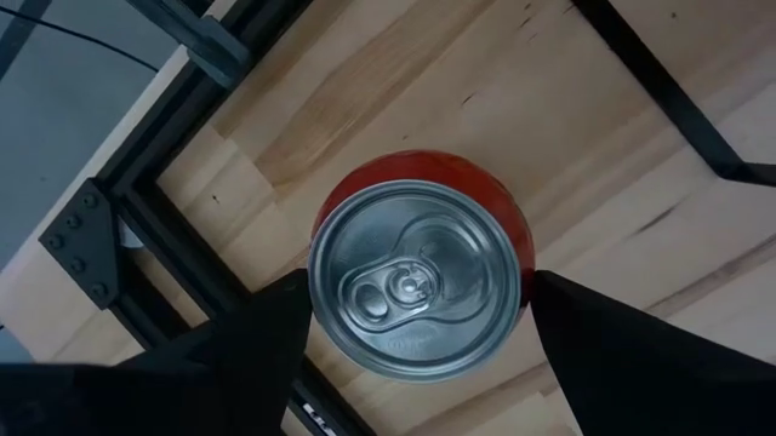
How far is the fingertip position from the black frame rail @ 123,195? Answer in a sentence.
Measured from the fingertips, the black frame rail @ 123,195 is 20.9 centimetres away.

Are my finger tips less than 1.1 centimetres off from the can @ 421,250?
no

